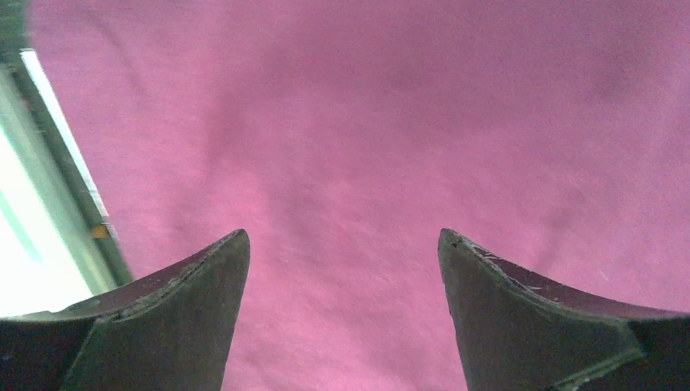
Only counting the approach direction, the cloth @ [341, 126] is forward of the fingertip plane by 5 centimetres.
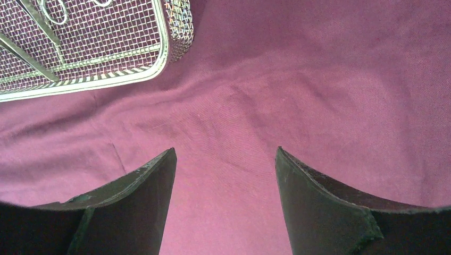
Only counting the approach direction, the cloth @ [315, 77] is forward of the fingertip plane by 7 centimetres.
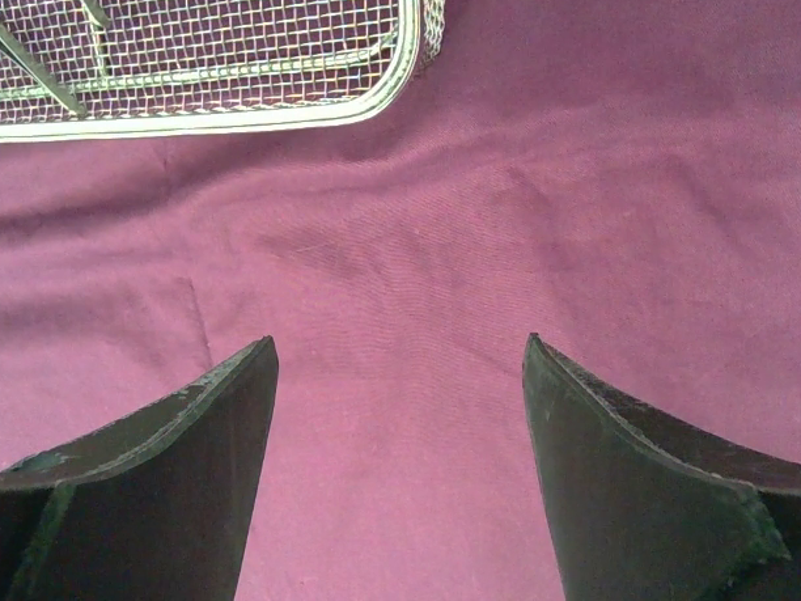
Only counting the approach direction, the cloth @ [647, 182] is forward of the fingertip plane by 8 centimetres.
